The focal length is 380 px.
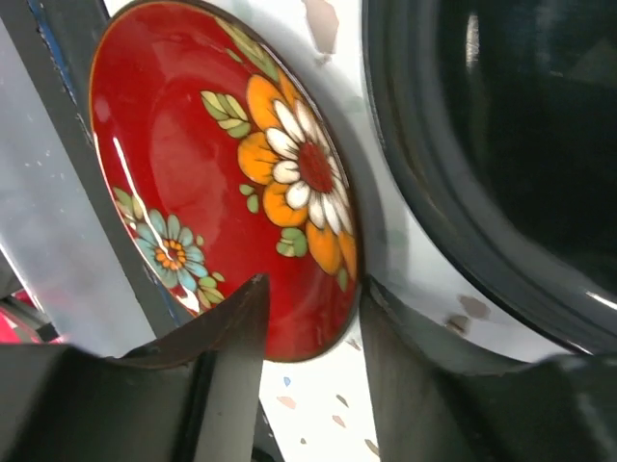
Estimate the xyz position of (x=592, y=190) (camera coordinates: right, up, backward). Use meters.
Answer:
(0.063, 0.011, -0.085)

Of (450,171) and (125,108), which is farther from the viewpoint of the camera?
(125,108)

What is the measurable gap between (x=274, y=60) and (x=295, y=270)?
8.4cm

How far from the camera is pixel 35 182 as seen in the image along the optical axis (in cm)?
33.6

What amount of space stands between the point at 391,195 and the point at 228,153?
2.78 inches

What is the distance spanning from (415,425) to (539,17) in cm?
8.4

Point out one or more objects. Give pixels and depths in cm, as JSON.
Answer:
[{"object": "red floral plate", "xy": [223, 192], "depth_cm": 16.8}]

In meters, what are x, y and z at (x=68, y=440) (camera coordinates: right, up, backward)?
(-0.024, -0.019, -0.036)

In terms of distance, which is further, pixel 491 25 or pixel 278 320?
pixel 278 320

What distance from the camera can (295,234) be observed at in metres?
0.152

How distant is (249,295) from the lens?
0.116 meters

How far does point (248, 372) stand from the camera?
10.3 centimetres

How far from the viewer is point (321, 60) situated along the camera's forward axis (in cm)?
11.9

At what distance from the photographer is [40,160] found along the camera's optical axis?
29.9 cm

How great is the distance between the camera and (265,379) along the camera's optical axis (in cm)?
24.5

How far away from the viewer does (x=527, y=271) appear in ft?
0.300

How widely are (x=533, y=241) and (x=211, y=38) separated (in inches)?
4.44

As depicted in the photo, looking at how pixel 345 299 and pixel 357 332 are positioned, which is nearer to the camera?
pixel 345 299
